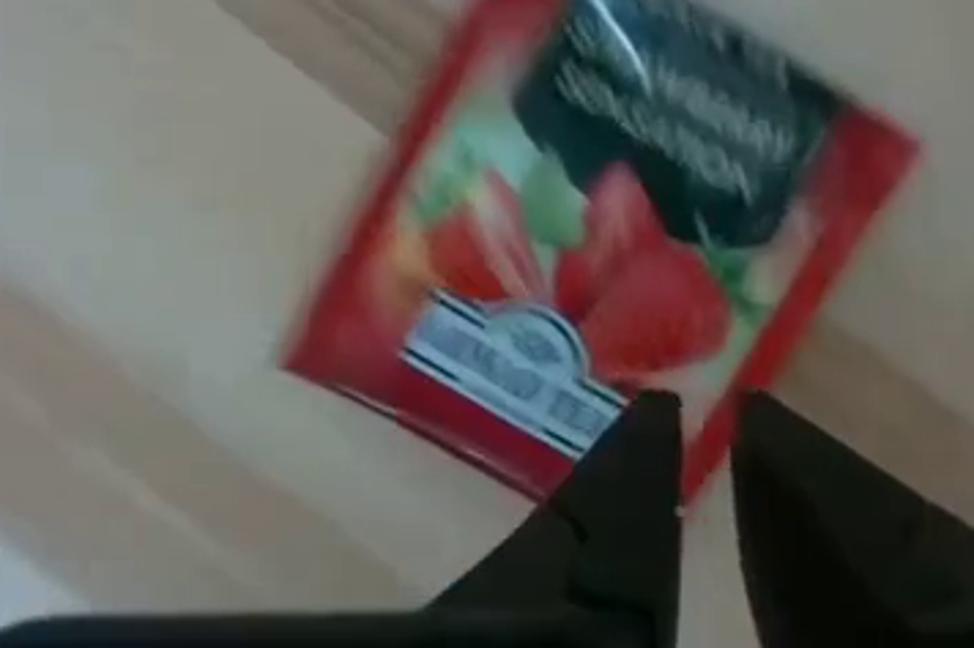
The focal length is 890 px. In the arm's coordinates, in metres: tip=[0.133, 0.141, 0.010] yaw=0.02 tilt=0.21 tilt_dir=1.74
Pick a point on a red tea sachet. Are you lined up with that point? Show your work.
Red tea sachet: at (636, 181)
Spot straight below the gripper: (696, 380)
Error right in the picture ~ -0.008 m
Error up in the picture ~ 0.028 m
Picture right, in the arm's axes = (cos(yaw), sin(yaw)) = (cos(0.02), sin(0.02)) = (1.000, 0.020)
Picture up, in the arm's axes = (-sin(yaw), cos(yaw)) = (-0.020, 1.000)
Move = error right * picture right + error up * picture up = -0.008 * (1.000, 0.020) + 0.028 * (-0.020, 1.000) = (-0.009, 0.028) m
Target = tip + move = (0.133, 0.141) + (-0.009, 0.028) = (0.124, 0.169) m
Length of the move = sqrt((-0.009)**2 + 0.028**2) = 0.029 m
Lined up (within 0.02 m)? 0.029 >= 0.02, so no
